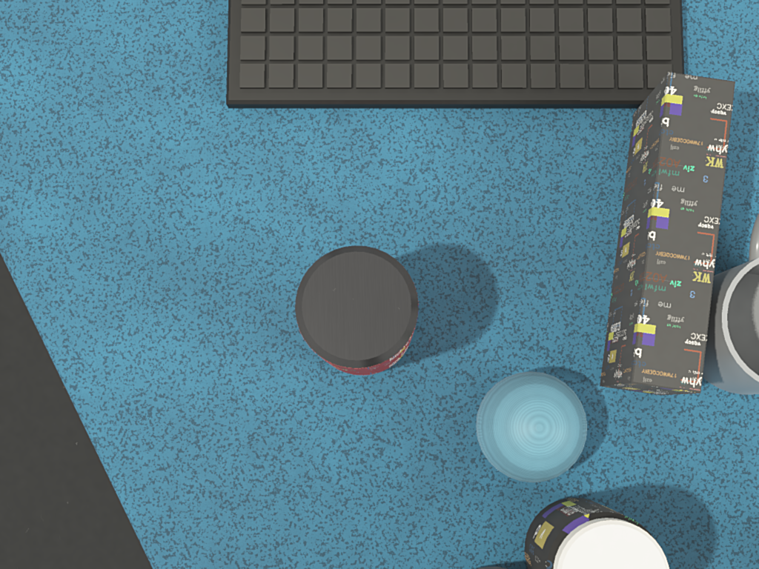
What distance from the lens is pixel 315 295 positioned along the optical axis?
53.2 cm

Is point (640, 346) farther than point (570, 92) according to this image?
No

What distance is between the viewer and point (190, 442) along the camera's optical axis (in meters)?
0.644

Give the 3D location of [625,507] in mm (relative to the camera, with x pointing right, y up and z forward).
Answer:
(156, -142, 637)

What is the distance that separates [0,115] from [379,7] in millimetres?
264

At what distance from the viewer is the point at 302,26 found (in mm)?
660

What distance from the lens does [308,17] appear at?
0.660 metres

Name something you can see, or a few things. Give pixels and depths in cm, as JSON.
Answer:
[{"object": "ball", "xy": [531, 427], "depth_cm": 57.8}, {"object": "can", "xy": [357, 309], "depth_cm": 53.1}]

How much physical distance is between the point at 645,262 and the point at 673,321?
1.44 inches

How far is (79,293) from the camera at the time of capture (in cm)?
65.6

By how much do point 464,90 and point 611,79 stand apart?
96mm

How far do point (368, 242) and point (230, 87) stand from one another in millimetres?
136

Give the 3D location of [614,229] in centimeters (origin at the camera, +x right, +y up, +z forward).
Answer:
(15.4, 3.6, 65.9)

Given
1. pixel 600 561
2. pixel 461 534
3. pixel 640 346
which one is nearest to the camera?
pixel 600 561

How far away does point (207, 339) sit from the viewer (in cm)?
65.2

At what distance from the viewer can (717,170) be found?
0.575 m

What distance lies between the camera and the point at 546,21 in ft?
2.161

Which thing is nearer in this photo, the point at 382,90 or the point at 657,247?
the point at 657,247
